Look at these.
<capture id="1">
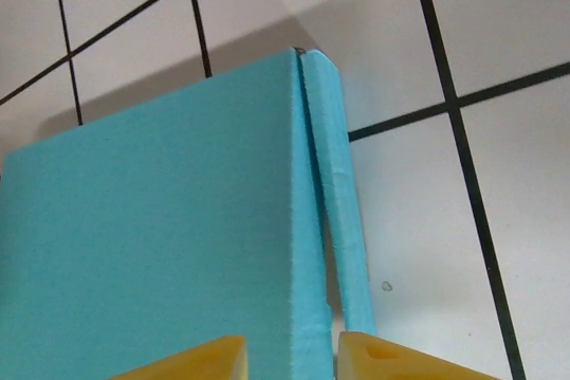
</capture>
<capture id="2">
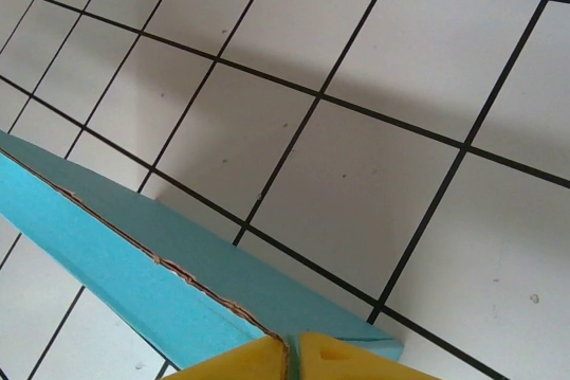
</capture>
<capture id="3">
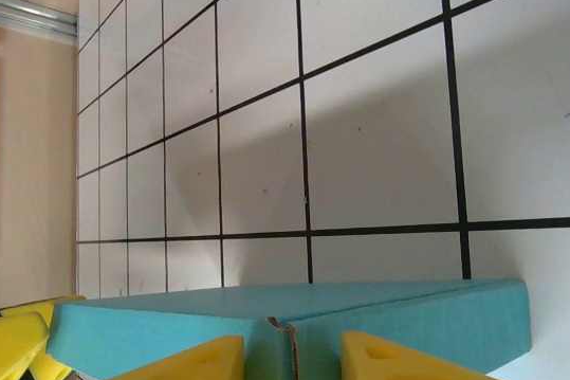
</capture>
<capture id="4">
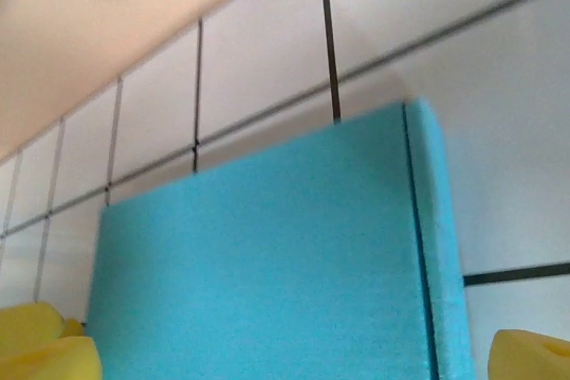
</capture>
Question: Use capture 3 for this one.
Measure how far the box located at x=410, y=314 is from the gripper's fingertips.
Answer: Roughly 1.5 inches.

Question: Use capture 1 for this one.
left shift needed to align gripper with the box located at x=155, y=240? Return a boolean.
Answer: True

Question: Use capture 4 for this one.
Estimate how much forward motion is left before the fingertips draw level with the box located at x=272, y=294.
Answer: Roughly 2.3 inches.

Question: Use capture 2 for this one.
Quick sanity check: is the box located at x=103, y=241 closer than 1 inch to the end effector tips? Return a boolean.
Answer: False

